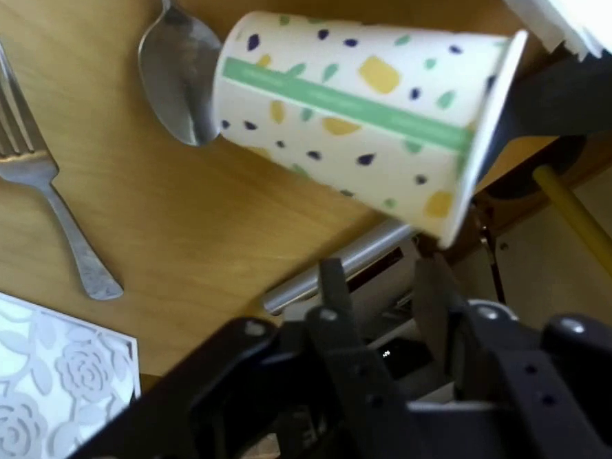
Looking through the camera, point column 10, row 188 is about 10.6 in away.
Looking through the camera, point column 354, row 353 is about 4.1 in away.
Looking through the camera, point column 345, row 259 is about 15.2 in away.
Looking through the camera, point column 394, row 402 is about 3.5 in away.
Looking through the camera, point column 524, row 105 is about 12.5 in away.
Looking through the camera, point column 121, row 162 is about 11.0 in away.
